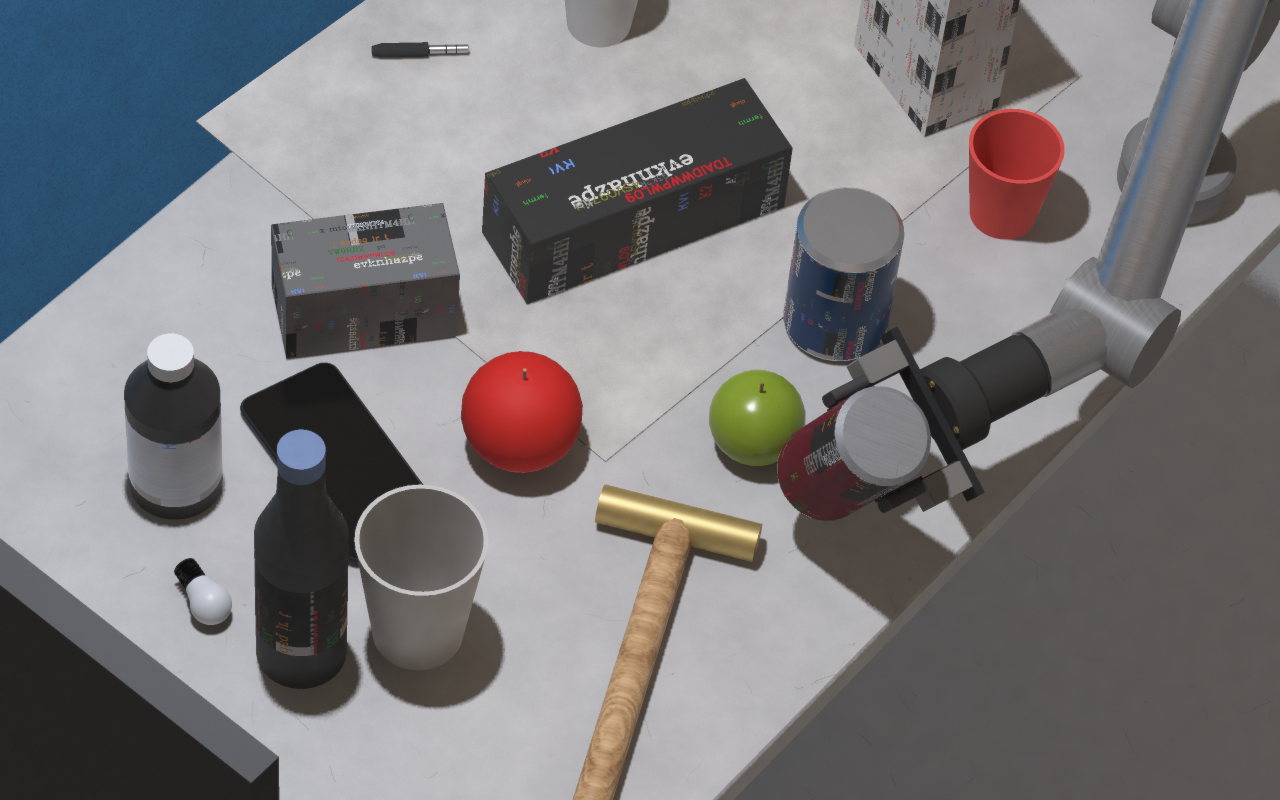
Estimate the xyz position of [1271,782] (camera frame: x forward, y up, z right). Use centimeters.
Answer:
(391.1, -35.2, 58.0)

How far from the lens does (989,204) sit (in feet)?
9.907

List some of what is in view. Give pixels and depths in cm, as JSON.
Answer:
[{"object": "plug", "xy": [415, 49], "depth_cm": 310.8}, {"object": "hammer", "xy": [650, 613], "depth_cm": 281.7}]

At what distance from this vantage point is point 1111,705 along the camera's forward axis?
3.949 metres

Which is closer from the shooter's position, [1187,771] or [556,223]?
[556,223]

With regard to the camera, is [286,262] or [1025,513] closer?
[286,262]

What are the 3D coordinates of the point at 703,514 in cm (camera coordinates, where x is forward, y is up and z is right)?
(286.5, -7.7, 4.3)

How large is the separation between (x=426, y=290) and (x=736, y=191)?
24.4cm

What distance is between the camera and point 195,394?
9.127 feet

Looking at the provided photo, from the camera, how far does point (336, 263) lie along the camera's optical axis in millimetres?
2910

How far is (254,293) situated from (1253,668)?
1.349 meters

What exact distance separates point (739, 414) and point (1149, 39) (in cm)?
51.2

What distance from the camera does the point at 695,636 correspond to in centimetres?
283.9

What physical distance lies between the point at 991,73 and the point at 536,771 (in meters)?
0.656

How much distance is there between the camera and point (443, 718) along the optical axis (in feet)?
9.150

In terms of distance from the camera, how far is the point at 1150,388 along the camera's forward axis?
4.167 m

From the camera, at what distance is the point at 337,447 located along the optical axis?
9.514ft

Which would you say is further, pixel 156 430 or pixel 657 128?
pixel 657 128
